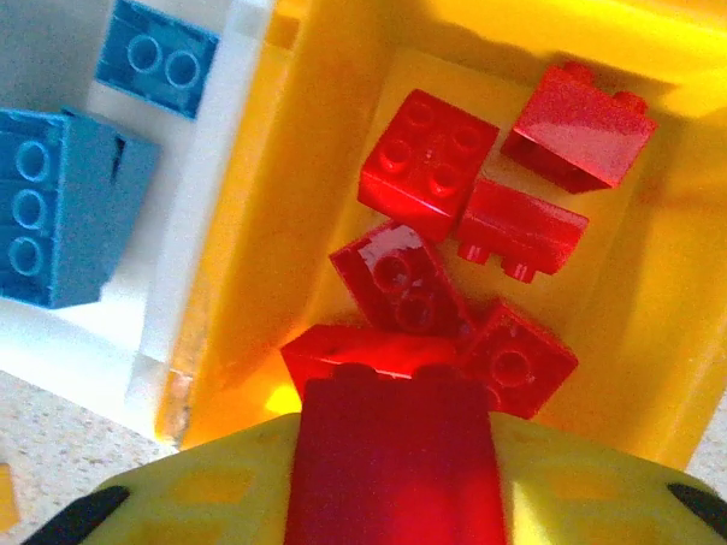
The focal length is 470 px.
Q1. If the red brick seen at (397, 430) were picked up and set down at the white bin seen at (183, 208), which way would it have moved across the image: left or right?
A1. Left

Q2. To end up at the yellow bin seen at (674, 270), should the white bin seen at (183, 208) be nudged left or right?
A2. Right

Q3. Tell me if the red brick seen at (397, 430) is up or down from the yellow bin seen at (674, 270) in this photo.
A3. Down

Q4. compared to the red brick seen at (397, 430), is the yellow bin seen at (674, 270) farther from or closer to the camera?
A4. Farther

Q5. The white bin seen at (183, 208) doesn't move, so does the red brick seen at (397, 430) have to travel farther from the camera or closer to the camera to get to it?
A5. Farther

